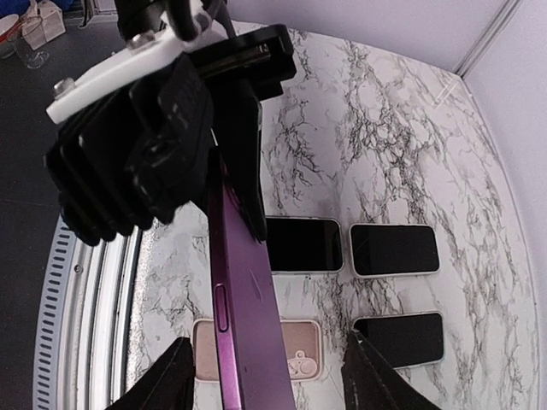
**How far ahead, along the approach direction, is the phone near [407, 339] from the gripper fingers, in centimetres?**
15.6

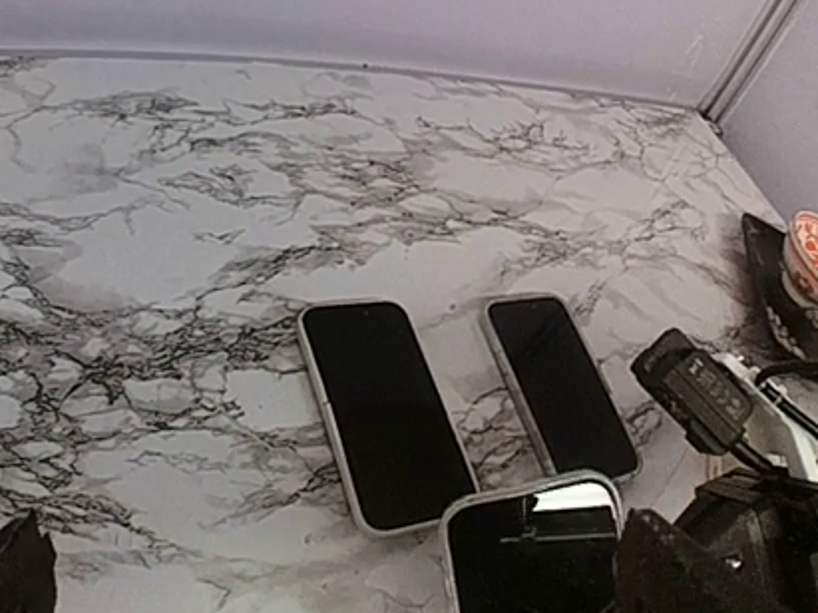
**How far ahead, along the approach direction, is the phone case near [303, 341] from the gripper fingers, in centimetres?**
27.2

